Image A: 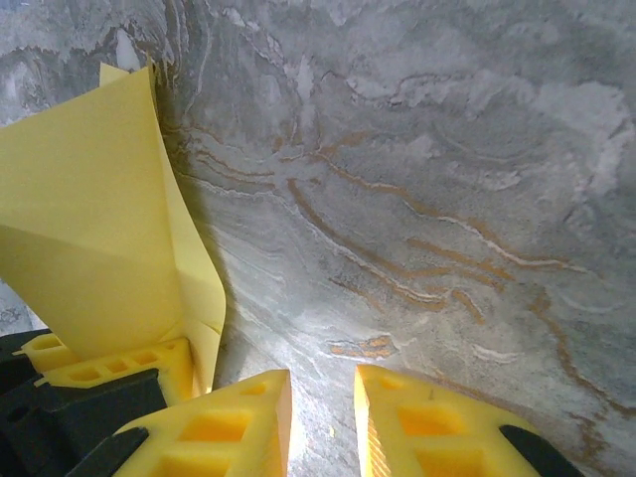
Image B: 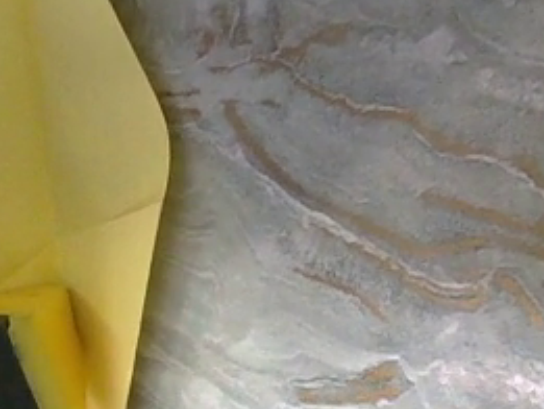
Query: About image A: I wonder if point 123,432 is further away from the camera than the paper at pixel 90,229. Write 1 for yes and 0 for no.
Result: 0
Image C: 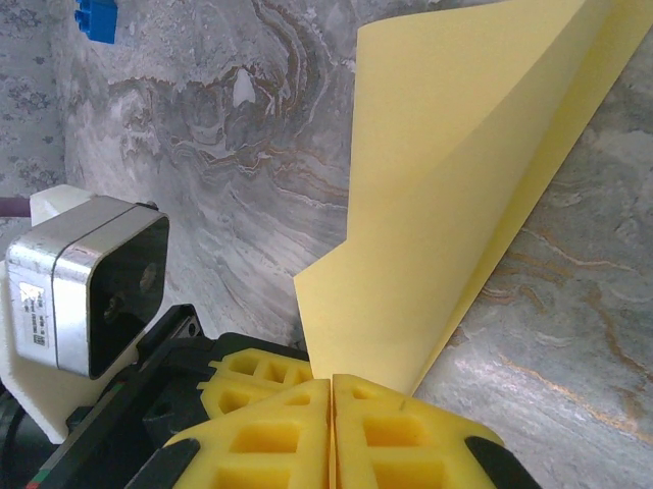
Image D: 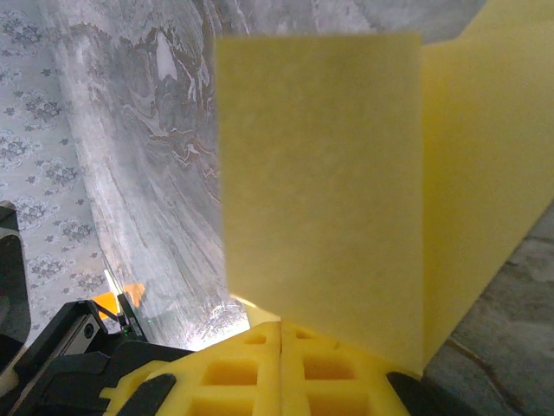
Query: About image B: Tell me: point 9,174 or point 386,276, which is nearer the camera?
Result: Point 386,276.
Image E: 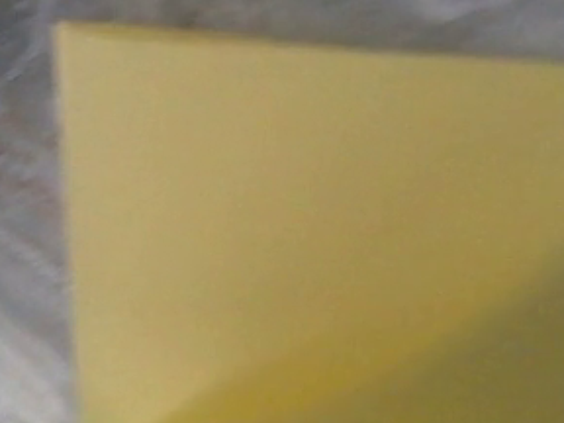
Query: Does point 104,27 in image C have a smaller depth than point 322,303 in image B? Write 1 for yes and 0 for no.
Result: 0
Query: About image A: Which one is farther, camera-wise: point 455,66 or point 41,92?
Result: Point 41,92.
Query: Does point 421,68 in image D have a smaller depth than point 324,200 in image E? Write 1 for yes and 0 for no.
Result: 1
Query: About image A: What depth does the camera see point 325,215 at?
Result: 10.3 centimetres.
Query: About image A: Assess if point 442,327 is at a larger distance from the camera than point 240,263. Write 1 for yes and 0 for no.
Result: 0
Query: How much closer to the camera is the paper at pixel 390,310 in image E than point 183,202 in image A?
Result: 8.3 centimetres.
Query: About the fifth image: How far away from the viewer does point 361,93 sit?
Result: 6.6 centimetres.
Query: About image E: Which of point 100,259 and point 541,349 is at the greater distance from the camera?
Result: Point 100,259.
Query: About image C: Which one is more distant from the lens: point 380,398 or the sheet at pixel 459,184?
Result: The sheet at pixel 459,184.
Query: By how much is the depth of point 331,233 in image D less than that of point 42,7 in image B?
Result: 9.0 centimetres.
